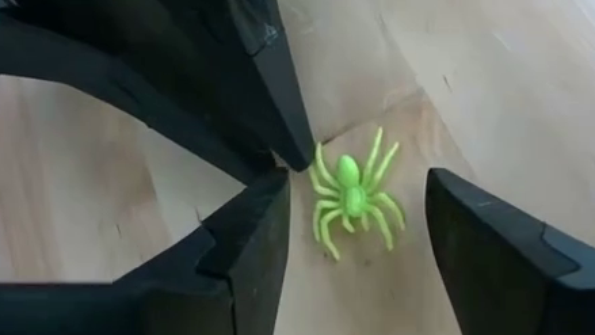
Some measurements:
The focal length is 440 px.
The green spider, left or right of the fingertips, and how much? 0.4 centimeters to the left
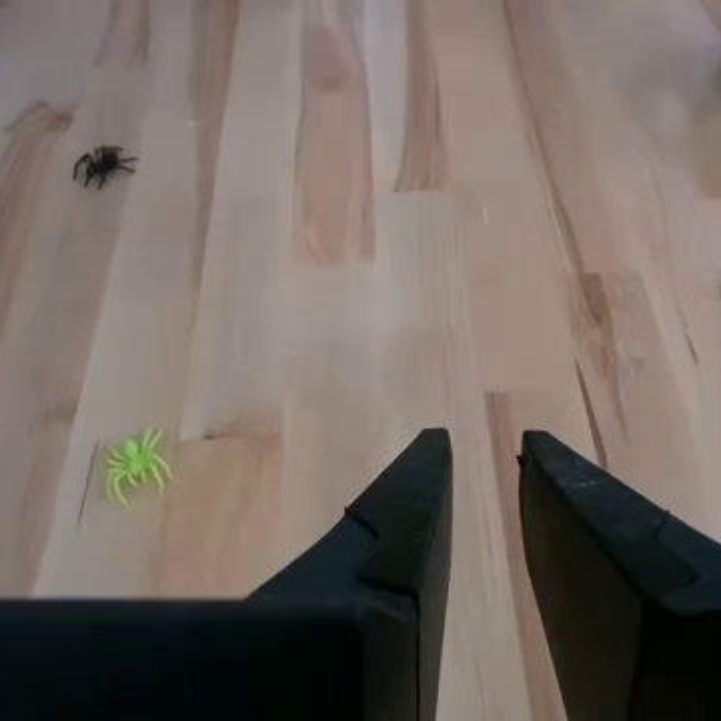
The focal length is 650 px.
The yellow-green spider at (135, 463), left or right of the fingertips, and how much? 13.4 centimeters to the left
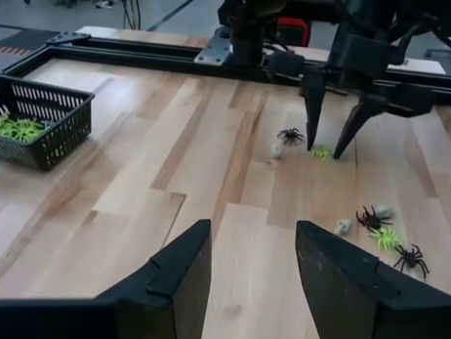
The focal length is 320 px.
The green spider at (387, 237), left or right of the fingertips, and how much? 14.0 centimeters to the right
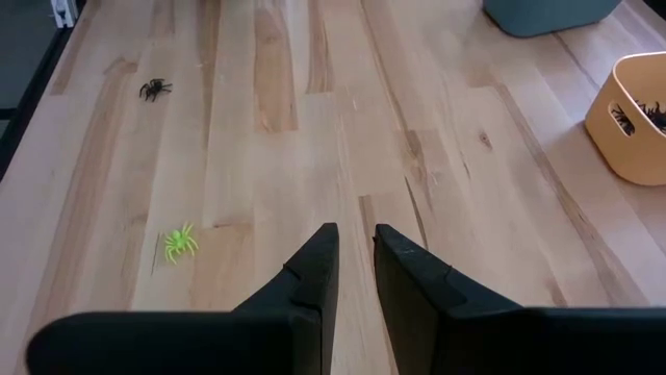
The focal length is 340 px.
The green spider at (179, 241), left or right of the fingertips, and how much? 13.1 centimeters to the left
